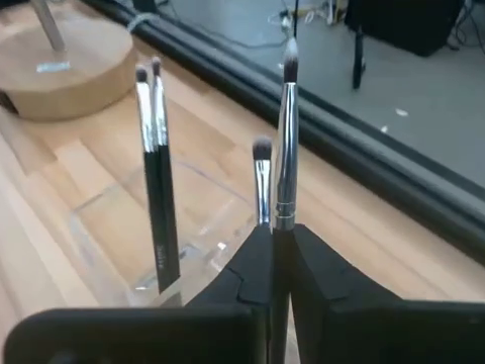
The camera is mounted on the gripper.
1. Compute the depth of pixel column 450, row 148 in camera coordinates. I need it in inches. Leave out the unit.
57.7
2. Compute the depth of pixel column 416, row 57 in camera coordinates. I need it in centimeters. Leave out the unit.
194.8
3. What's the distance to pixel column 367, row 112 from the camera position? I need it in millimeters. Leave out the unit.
1642
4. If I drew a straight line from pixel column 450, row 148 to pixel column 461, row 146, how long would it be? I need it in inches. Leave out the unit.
1.9
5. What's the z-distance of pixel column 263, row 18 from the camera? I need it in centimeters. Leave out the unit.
241.1
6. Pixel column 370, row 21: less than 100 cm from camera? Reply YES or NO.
NO
